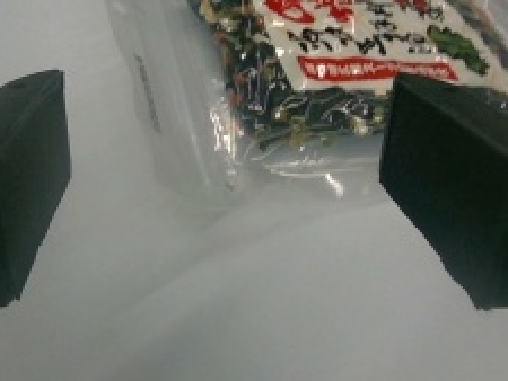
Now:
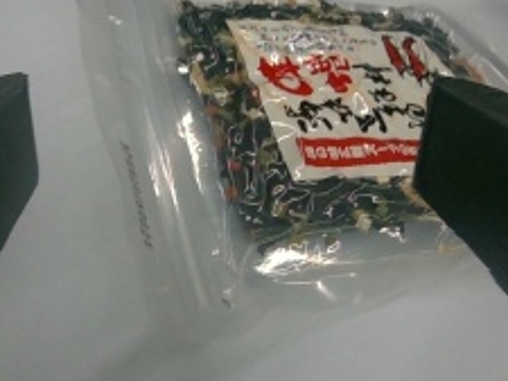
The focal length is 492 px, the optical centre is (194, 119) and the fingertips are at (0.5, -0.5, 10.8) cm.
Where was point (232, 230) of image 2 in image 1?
[235, 129]
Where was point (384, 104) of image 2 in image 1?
[385, 32]
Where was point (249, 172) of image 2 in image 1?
[252, 84]
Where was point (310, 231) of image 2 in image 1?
[308, 132]
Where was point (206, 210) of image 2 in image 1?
[212, 112]
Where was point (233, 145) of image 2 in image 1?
[238, 62]
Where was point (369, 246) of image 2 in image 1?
[364, 148]
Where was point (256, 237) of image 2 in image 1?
[258, 135]
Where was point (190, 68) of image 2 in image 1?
[200, 2]
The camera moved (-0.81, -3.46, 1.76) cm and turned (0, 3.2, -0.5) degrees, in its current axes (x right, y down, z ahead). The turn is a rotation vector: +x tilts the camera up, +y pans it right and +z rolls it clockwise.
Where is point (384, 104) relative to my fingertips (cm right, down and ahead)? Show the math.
Match in image 1: (385, 32)
Lens distortion: small
Without the rotation = (385, 32) rotated by (0, -3.2, 0.5) degrees = (355, 35)
Disparity in y = 35 − 104 = -69 px
Pixels from centre = 35 − 119 = -84 px
Depth = (focal length × move down − pixels from centre × move ahead) ÷ disparity = (492 × (-3.46) − (-84) × 1.76) ÷ (-69) = (-1702.32 − (-147.84)) ÷ (-69) = -1554.48 ÷ (-69) = 22.5 cm
Right of the camera = (x − centre x) × depth ÷ focal length = (384 − 194) × 22.5 ÷ 492 = 8.7 cm
Down from the camera = (y − centre y) × depth ÷ focal length = (104 − 119) × 22.5 ÷ 492 = -0.7 cm
From the fingertips = (right, down, depth) − fingertips = (8.7, -0.7, 22.5) − (0.5, -0.5, 10.8) = (8.2, -0.2, 11.7) cm
Between the fingers? no
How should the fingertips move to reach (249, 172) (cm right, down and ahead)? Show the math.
Match in image 1: (252, 84)
Lens distortion: small
Without the rotation = (252, 84) rotated by (0, -3.2, 0.5) degrees = (225, 85)
Disparity in y = 85 − 172 = -87 px
Pixels from centre = 85 − 119 = -34 px
Depth = (focal length × move down − pixels from centre × move ahead) ÷ disparity = (492 × (-3.46) − (-34) × 1.76) ÷ (-87) = (-1702.32 − (-59.84)) ÷ (-87) = -1642.48 ÷ (-87) = 18.9 cm
Right of the camera = (x − centre x) × depth ÷ focal length = (249 − 194) × 18.9 ÷ 492 = 2.1 cm
Down from the camera = (y − centre y) × depth ÷ focal length = (172 − 119) × 18.9 ÷ 492 = 2.0 cm
From the fingertips = (right, down, depth) − fingertips = (2.1, 2.0, 18.9) − (0.5, -0.5, 10.8) = (1.6, 2.5, 8.1) cm
Between the fingers? no
